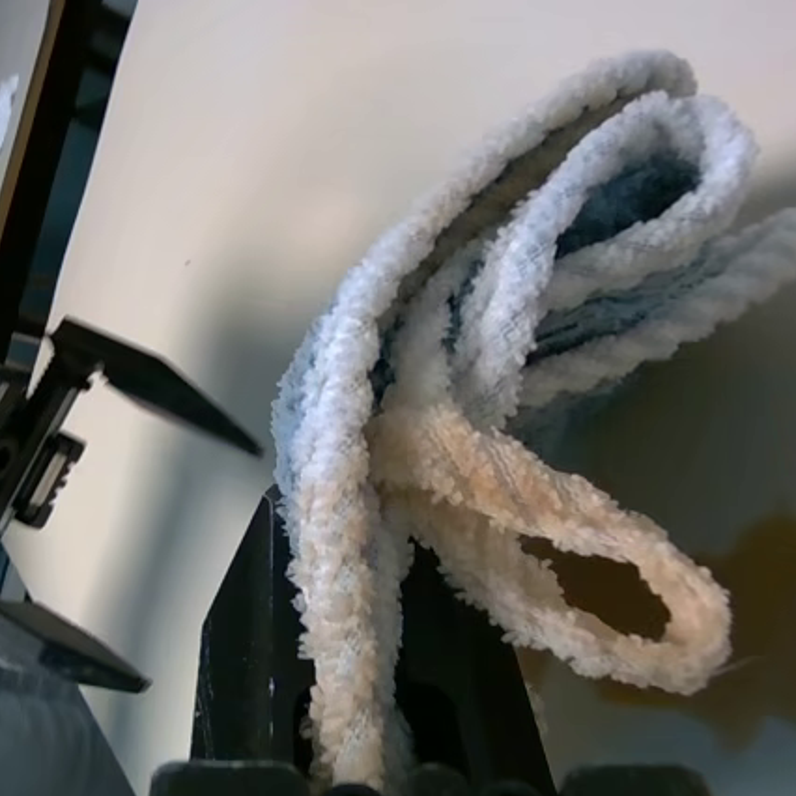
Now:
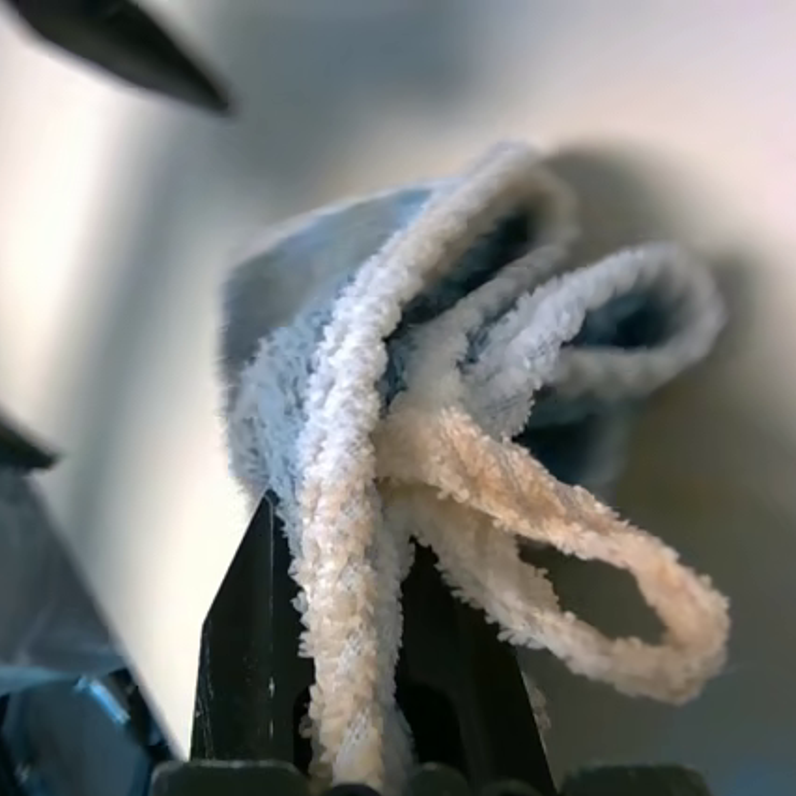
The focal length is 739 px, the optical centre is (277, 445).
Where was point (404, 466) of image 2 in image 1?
moved
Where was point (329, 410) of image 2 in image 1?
moved
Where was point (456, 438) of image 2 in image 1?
moved
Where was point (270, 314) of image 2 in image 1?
hidden
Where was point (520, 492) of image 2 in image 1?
moved
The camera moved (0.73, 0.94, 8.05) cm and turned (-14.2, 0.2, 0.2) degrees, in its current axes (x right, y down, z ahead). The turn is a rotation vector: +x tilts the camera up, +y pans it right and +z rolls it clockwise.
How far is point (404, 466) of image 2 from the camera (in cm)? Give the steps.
Match in image 1: it moved, so can't triangulate
Estimated depth ≈ 8.4 cm
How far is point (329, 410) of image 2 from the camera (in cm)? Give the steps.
Match in image 1: it moved, so can't triangulate
Estimated depth ≈ 8.5 cm
